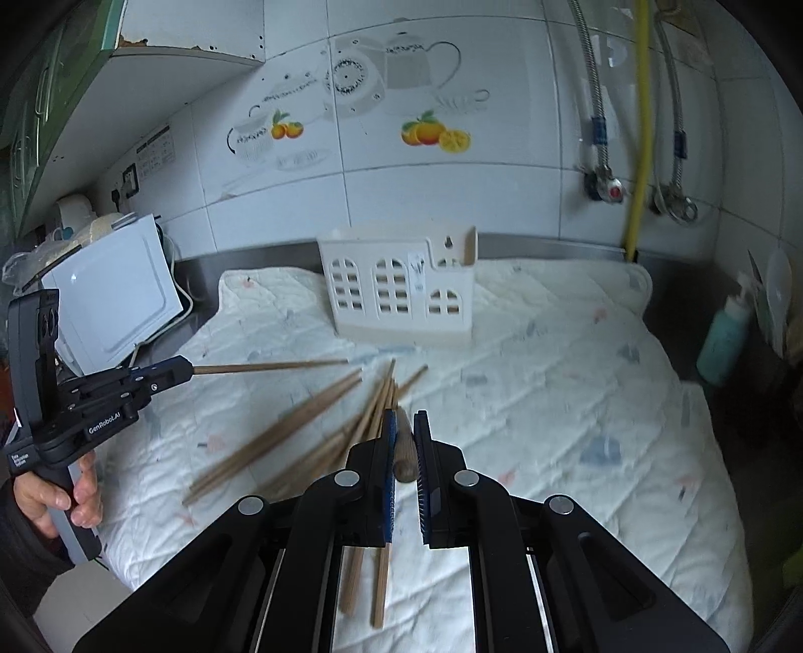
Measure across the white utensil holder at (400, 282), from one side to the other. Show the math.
Real span ≈ 15.9 cm
Opposite edges: (395, 343), (398, 223)
Span in the image = √((398 − 395)² + (343 − 223)²) = 120 px
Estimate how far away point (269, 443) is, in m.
0.276
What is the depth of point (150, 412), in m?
0.315
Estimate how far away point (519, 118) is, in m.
0.324
